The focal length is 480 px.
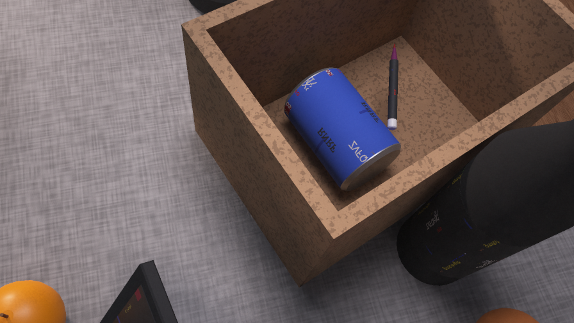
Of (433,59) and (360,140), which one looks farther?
(433,59)

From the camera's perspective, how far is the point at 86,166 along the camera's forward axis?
1.608 feet

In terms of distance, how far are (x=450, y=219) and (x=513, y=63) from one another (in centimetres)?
20.5

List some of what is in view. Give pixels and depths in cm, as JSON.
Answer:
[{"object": "pen", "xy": [393, 91], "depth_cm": 48.9}, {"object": "can", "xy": [341, 128], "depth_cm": 45.7}]

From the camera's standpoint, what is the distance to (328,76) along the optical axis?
18.76 inches

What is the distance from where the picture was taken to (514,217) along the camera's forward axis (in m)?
0.310

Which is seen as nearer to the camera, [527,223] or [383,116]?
[527,223]

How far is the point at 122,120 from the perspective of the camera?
516 mm

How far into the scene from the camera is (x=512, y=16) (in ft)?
1.493

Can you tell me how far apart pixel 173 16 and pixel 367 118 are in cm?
28.1

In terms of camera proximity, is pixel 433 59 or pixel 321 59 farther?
pixel 433 59

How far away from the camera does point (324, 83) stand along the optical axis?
1.548 ft

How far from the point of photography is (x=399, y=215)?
1.508 feet

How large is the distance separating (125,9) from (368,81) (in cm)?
30.5

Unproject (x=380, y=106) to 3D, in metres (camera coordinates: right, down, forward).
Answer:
(0.108, -0.064, 0.557)

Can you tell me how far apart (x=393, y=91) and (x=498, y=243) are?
7.81 inches

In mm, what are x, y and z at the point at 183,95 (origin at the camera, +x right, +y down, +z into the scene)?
(-116, -74, 537)

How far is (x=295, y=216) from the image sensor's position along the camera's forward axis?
35.7 centimetres
